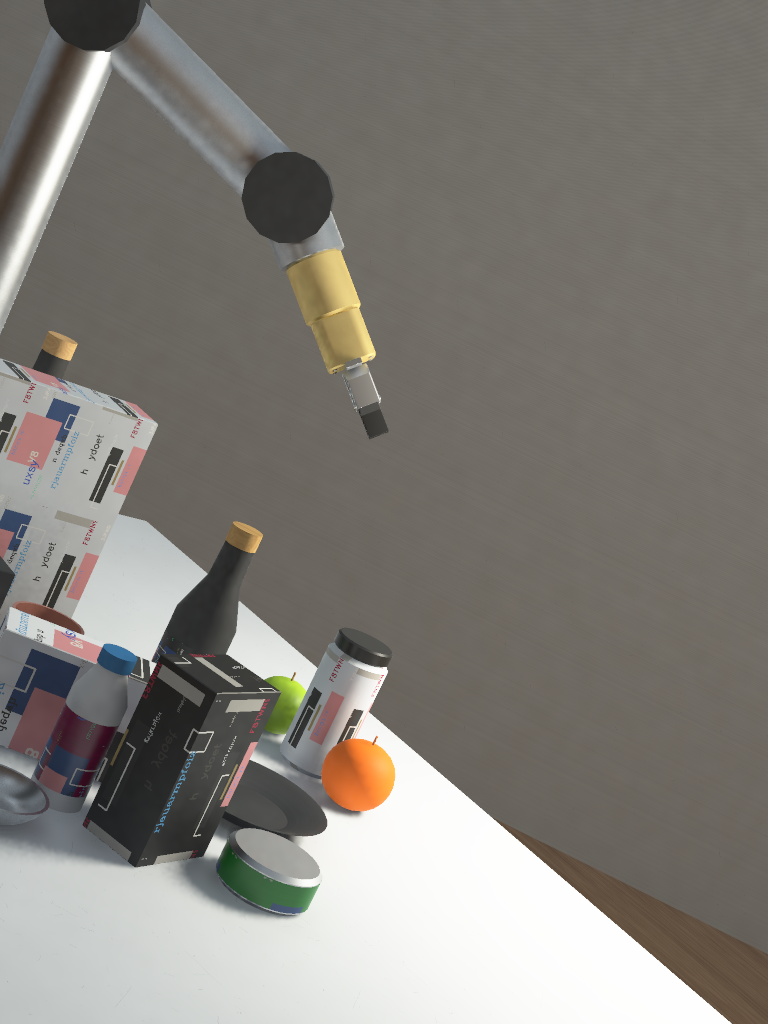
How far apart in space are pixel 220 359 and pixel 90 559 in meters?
2.392

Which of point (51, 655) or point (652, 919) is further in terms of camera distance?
point (652, 919)

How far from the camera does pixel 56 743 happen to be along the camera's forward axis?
139.8 cm

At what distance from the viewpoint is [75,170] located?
395.5cm

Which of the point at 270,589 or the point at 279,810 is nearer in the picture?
the point at 279,810

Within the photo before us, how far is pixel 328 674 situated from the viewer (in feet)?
5.689

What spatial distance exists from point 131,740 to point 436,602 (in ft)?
8.622

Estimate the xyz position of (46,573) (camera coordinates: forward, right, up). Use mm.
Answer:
(1599, -312, -57)

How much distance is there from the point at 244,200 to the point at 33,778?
2.209 ft

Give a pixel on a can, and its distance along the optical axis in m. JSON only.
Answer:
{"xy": [268, 872], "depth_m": 1.393}

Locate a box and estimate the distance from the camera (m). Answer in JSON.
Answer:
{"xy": [180, 758], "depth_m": 1.355}

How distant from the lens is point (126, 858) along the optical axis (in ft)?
4.508

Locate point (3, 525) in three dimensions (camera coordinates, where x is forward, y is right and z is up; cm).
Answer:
(155.9, -34.3, -1.2)

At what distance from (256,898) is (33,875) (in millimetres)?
199

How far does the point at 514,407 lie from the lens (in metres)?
3.908

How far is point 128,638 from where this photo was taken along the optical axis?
75.08 inches

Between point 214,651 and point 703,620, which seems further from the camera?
point 703,620

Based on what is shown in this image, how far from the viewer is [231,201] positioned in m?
3.923

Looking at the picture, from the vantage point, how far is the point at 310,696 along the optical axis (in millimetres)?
1746
